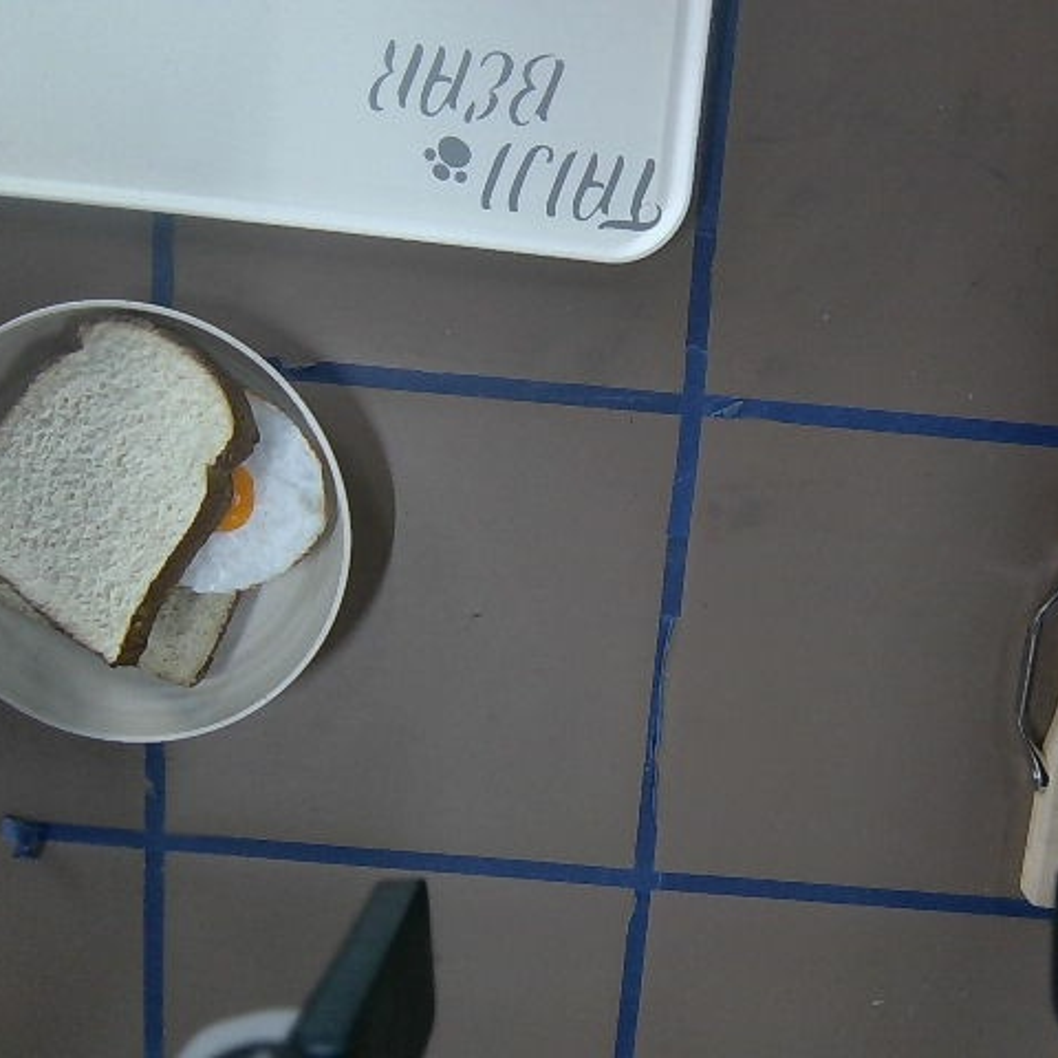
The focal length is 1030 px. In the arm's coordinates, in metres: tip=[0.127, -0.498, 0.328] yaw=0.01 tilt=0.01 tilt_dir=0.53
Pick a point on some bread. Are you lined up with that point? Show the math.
Bread: pixel (98, 486)
Where the gripper would land: (679, 579)
Error right in the picture ≈ -0.250 m
Error up in the picture ≈ 0.052 m
Picture right, in the arm's axes = (cos(yaw), sin(yaw)) = (cos(0.01), sin(0.01)) = (1.000, 0.010)
Picture up, in the arm's axes = (-sin(yaw), cos(yaw)) = (-0.010, 1.000)
Move = error right × picture right + error up × picture up = -0.250 × (1.000, 0.010) + 0.052 × (-0.010, 1.000) = (-0.251, 0.049) m
New position = tip + move = (0.127, -0.498) + (-0.251, 0.049) = (-0.124, -0.449) m
Length of the move = √((-0.251)² + 0.049²) = 0.256 m
Lined up (within 0.02 m)? 0.256 ≥ 0.02, so no
